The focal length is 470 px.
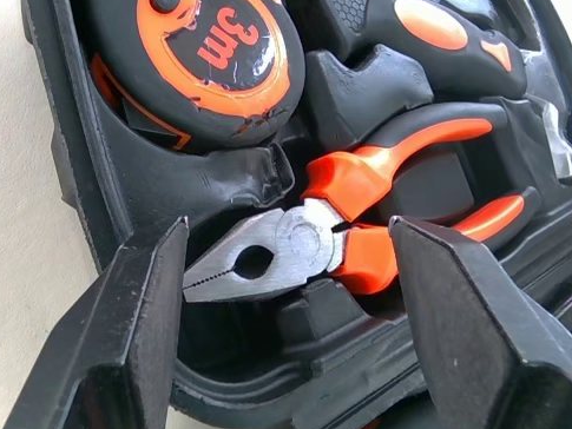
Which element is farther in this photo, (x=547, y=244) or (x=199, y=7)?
(x=547, y=244)

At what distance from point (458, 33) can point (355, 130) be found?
6.5cm

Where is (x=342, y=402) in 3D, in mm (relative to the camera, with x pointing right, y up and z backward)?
(15, -51, -127)

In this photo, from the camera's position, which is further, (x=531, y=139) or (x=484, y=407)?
(x=531, y=139)

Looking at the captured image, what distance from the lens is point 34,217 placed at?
13.0 cm

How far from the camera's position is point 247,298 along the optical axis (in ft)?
0.39

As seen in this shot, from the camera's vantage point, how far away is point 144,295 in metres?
0.07

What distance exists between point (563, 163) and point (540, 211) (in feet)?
0.10

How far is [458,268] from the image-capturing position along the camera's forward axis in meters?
0.08

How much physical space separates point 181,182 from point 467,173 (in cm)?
11.5

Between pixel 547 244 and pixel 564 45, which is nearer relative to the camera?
pixel 547 244

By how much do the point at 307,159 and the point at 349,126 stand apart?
0.054 feet

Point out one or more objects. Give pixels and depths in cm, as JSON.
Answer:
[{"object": "tape measure", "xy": [211, 44], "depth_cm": 11.8}]

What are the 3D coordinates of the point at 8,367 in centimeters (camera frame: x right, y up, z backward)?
(-7.4, -4.1, -11.9)

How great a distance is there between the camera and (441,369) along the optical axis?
81 millimetres

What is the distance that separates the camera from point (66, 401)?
2.13 inches

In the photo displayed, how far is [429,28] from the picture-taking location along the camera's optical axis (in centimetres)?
16.3

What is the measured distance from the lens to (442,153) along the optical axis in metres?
0.17
